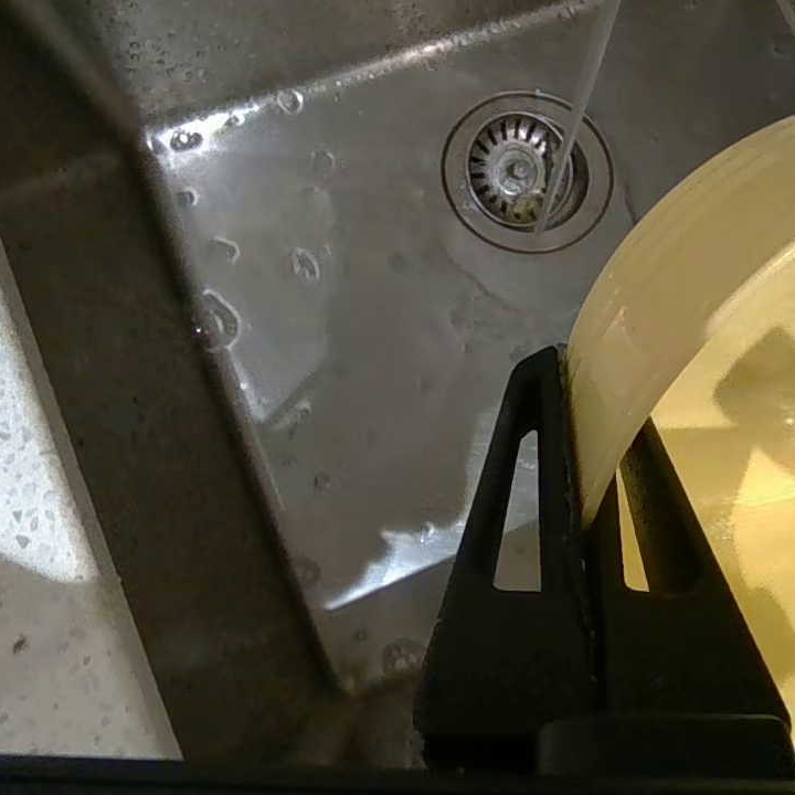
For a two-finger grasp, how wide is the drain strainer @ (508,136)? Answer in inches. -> 4.7 inches
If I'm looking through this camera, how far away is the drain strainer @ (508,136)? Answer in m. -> 0.509 metres
